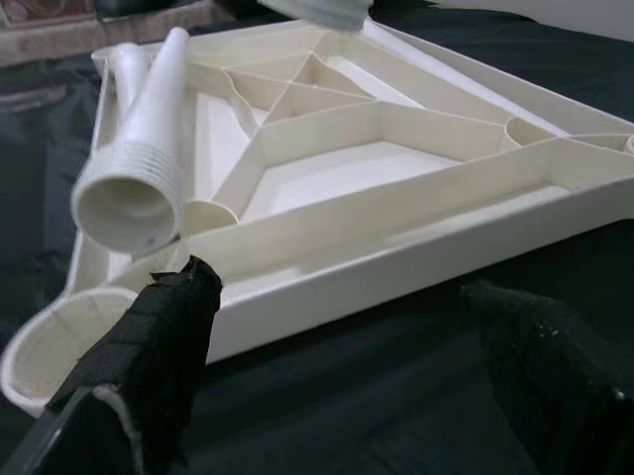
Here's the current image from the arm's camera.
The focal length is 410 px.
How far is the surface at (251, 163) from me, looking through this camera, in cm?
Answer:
About 26.6 centimeters.
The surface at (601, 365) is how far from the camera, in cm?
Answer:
Somewhere near 6.2 centimeters.
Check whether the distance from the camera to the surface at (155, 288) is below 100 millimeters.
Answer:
Yes
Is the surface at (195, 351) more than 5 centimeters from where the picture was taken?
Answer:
Yes
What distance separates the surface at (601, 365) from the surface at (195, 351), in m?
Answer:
0.073 meters
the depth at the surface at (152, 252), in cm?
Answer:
Approximately 19.1 centimeters.
